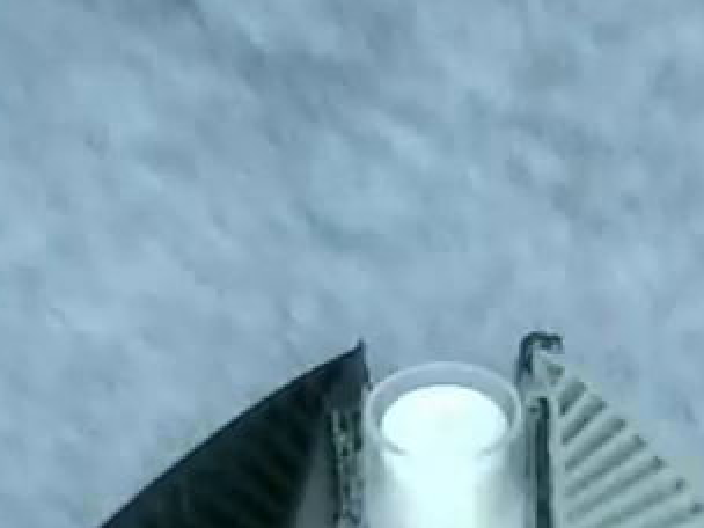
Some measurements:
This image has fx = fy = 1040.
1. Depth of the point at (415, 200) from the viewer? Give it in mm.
Its depth is about 132 mm.
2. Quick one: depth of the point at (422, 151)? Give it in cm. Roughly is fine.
About 13 cm from the camera.
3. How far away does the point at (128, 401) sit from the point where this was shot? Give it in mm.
Approximately 149 mm.
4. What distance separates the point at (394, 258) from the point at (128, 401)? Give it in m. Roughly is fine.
About 0.04 m.
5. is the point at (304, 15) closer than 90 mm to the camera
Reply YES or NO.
NO.
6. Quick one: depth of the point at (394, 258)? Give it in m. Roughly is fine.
The depth is 0.14 m.
